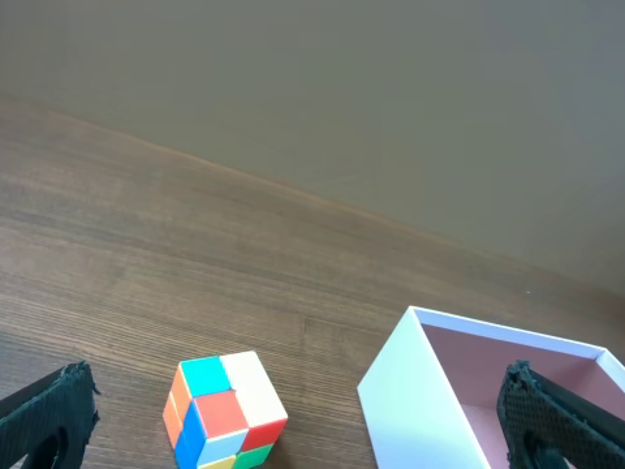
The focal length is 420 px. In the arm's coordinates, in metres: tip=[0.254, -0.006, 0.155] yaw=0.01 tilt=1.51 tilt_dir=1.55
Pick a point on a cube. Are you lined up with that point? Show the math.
Cube: at (224, 416)
Where the gripper would land, going straight down: below the image
Gap right in the image ≈ 0.003 m
Gap up in the image ≈ 0.075 m
Image right, in the arm's axes = (cos(yaw), sin(yaw)) = (cos(0.01), sin(0.01)) = (1.000, 0.010)
Image up, in the arm's axes = (-sin(yaw), cos(yaw)) = (-0.010, 1.000)
Move = gap right * image right + gap up * image up = 0.003 * (1.000, 0.010) + 0.075 * (-0.010, 1.000) = (0.002, 0.075) m
Target = tip + move = (0.254, -0.006) + (0.002, 0.075) = (0.256, 0.069) m
Length of the move = sqrt(0.002^2 + 0.075^2) = 0.075 m
Lined up (within 0.02 m)? 0.075 >= 0.02, so no
